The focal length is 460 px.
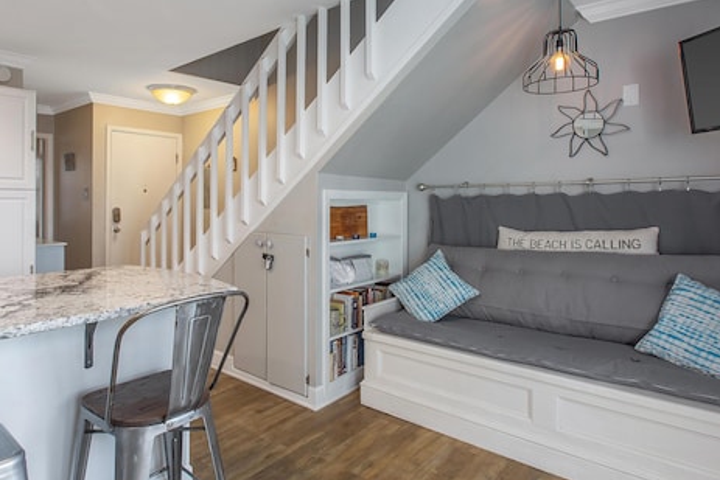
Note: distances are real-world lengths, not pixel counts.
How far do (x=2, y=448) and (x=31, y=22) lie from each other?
8.85 feet

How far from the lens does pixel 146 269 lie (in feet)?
6.87

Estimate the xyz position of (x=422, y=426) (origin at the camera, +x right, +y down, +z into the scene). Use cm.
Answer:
(34, 104, 266)

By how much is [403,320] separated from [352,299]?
422mm

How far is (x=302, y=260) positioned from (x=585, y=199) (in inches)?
68.7

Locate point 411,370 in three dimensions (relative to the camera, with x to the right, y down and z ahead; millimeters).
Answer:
(291, 751, 2734)

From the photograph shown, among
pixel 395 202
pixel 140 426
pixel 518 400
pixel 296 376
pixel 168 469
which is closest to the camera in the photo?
pixel 140 426

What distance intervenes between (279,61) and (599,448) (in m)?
2.67

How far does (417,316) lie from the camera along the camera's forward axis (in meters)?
2.87

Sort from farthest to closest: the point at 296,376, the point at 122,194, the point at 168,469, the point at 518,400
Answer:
the point at 122,194
the point at 296,376
the point at 518,400
the point at 168,469

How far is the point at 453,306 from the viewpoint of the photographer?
2.90 meters

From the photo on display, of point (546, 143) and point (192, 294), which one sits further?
point (546, 143)

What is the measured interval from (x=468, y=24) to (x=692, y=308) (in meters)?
1.70

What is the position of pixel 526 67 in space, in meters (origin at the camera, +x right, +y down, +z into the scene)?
(1.10, -1.15, 3.07)

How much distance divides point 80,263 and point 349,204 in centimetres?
331

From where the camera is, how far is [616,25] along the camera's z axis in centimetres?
274

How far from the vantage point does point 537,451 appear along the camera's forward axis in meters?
2.28

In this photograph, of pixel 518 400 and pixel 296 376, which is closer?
pixel 518 400

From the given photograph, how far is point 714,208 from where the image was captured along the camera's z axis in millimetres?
2469

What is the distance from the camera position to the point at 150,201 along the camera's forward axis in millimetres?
5067

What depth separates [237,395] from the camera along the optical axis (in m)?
2.99

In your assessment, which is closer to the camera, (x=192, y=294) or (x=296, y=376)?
(x=192, y=294)

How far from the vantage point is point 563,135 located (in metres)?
2.94
